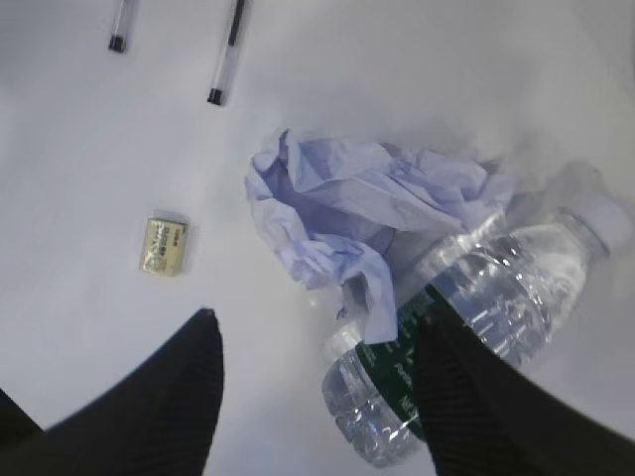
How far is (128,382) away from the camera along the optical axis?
0.277 ft

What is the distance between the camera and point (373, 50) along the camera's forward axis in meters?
0.288

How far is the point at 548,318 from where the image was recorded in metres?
0.239

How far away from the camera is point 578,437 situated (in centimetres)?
6.7

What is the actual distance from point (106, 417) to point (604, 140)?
11.60 inches

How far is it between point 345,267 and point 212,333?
0.096m

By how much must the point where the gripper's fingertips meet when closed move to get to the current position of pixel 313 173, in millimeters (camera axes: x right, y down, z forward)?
(-2, -48, 125)

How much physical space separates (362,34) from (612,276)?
0.203 meters

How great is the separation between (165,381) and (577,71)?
0.938 ft

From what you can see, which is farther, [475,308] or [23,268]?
[23,268]

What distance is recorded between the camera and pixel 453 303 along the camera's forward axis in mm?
240

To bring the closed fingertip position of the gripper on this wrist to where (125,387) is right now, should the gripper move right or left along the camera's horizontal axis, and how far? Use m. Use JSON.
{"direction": "left", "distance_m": 0.032}

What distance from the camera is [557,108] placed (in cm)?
28.2

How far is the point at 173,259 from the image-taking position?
28.9cm

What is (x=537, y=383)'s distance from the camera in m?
0.290

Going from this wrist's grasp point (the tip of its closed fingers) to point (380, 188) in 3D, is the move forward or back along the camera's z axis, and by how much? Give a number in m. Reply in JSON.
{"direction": "forward", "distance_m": 0.122}

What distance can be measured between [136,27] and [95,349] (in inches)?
7.85

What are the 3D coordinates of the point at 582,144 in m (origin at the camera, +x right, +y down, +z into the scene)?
(0.152, -0.042, 0.282)

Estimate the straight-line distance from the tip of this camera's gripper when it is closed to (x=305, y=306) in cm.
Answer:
17.5

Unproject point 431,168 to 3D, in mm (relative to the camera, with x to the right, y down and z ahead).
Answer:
(66, -30, 287)

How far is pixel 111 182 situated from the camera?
30.0 cm

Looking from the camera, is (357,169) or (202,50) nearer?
(357,169)

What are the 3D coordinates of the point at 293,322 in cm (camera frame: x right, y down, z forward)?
(-1.6, 6.3, 29.5)

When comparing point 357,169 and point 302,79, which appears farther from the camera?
point 302,79

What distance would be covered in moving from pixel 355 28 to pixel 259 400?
23.1cm
